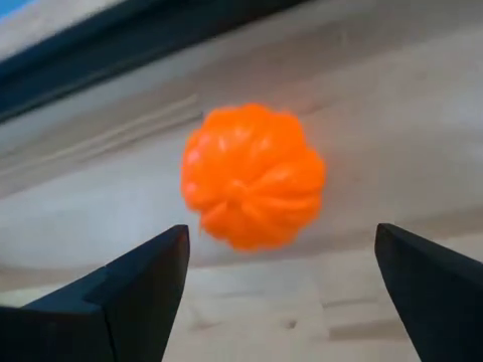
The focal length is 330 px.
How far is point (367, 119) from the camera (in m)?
0.123
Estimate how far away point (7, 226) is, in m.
0.193
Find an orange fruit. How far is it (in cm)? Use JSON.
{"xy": [252, 176], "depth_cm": 10.1}
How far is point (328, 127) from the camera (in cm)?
12.7
